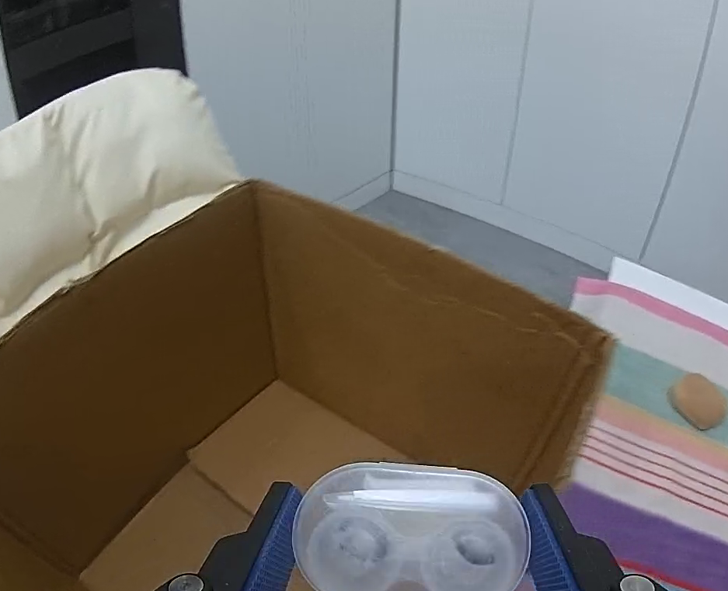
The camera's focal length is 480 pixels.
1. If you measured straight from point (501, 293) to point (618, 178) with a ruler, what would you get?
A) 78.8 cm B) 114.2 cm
B) 114.2 cm
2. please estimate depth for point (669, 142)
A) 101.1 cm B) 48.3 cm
A) 101.1 cm
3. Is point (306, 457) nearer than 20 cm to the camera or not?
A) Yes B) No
B) No
